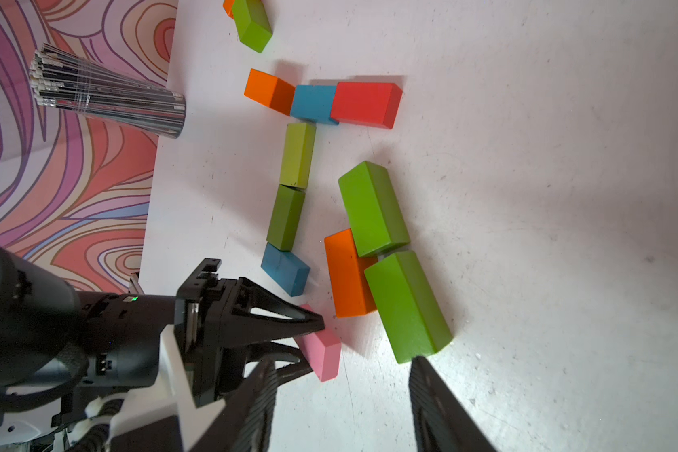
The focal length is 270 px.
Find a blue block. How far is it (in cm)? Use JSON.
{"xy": [284, 266], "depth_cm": 27.5}
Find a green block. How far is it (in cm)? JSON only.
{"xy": [408, 307], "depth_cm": 17.2}
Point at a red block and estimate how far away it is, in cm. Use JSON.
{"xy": [364, 104], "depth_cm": 22.1}
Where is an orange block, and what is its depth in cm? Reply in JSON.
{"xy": [354, 302], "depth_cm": 20.0}
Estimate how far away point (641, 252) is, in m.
0.128
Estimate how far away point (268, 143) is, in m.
0.334
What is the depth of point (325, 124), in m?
0.269
